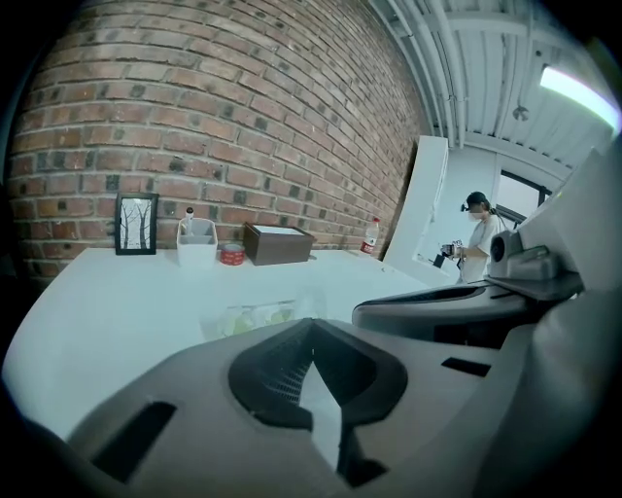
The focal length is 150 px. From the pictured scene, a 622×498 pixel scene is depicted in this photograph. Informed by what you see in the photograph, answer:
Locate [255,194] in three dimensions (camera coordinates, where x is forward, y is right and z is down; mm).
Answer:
(428, -174, -166)

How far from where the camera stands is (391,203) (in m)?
1.107

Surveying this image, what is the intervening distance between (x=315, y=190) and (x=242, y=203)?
29.4cm

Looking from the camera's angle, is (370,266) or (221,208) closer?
(221,208)

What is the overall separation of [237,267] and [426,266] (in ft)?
4.417

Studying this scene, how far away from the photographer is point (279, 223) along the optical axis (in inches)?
20.73

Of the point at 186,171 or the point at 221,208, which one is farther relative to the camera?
the point at 221,208

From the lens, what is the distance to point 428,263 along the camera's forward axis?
1.159 meters

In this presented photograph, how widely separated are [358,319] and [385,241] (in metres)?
1.404

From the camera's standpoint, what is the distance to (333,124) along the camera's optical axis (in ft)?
1.619

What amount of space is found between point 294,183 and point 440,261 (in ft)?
4.816

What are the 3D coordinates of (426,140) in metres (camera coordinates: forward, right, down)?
(0.938, 1.032, -0.957)

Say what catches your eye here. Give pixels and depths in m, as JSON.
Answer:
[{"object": "pack", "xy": [255, 317], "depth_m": 0.148}]

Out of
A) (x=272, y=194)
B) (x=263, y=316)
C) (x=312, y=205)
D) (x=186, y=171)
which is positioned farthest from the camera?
(x=312, y=205)

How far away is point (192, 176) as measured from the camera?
11.67 inches

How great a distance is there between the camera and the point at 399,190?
113.8cm

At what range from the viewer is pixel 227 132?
11.94 inches

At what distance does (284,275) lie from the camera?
385mm
